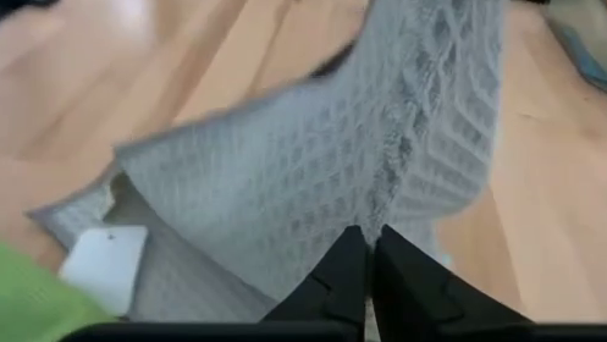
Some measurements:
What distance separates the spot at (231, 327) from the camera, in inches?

1.4 in

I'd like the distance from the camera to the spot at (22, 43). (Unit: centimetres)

33.5 cm

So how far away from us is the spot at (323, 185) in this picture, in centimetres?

13.6 cm

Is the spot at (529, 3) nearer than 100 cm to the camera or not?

Yep

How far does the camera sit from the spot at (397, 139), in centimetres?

11.3 cm

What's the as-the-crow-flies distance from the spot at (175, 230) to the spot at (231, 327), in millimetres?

193 mm

